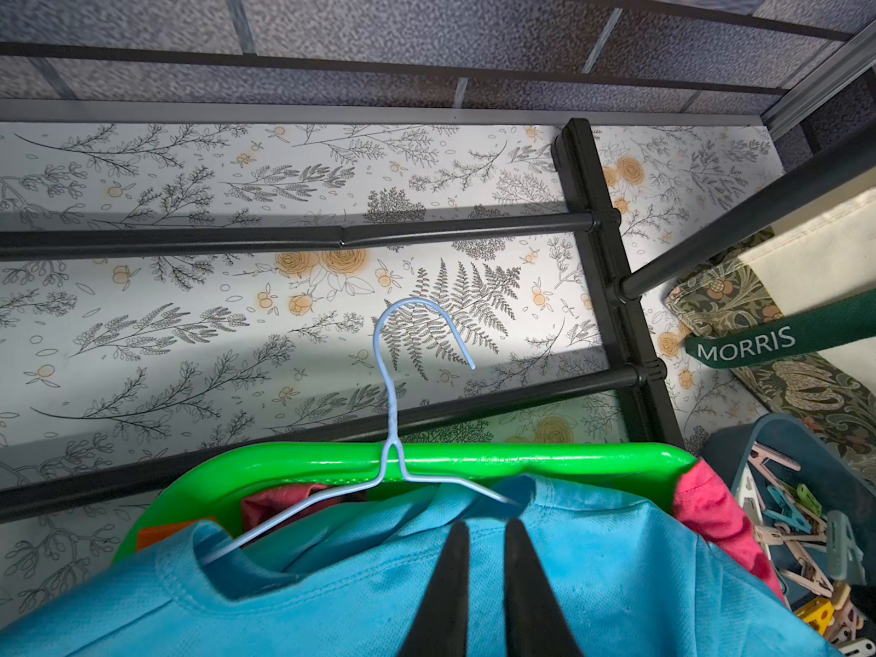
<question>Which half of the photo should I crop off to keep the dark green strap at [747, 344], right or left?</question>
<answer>Left</answer>
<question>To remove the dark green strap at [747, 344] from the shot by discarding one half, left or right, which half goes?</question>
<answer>Right</answer>
